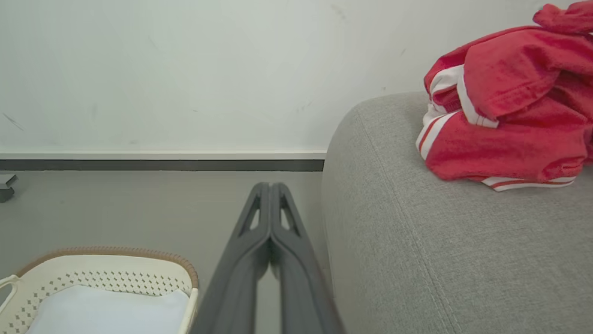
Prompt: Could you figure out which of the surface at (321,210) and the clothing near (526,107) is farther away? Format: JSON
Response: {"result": "surface at (321,210)"}

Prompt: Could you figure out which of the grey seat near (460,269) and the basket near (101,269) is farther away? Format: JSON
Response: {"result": "basket"}

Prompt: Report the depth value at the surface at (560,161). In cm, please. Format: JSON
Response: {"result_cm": 25.1}

